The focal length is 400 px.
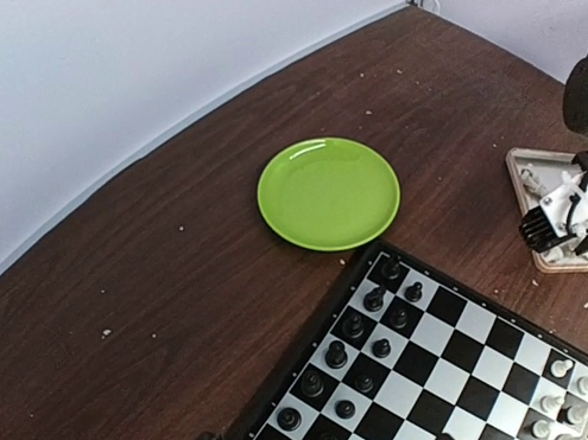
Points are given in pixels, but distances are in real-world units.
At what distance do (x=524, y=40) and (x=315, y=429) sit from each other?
2.396ft

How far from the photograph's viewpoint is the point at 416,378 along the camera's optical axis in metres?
0.31

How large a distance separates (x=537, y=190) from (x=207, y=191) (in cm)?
39.0

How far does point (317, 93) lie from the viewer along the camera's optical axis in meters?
0.54

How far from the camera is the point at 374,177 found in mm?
437

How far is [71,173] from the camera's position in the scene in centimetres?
46.2

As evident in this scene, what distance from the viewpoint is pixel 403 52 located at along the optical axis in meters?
0.59

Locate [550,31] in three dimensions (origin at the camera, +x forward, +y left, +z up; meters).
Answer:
(0.559, -0.447, 0.347)

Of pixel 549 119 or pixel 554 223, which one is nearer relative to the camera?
pixel 554 223

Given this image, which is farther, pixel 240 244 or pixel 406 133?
pixel 406 133

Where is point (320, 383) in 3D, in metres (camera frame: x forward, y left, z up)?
(0.307, -0.020, -0.133)

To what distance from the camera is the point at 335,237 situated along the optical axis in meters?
0.40

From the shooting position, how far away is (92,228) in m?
0.44

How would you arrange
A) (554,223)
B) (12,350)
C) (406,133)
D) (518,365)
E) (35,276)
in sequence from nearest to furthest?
1. (554,223)
2. (518,365)
3. (12,350)
4. (35,276)
5. (406,133)

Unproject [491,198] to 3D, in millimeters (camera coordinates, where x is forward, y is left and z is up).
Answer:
(424, -227, 27)

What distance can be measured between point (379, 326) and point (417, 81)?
0.38 metres

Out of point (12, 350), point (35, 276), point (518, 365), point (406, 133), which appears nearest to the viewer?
point (518, 365)

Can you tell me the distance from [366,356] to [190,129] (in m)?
0.37

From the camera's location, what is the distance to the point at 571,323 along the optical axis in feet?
1.09

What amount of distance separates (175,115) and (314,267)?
0.30m

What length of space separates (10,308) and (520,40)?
909 millimetres

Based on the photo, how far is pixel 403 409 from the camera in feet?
0.96

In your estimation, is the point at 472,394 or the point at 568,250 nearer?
the point at 472,394
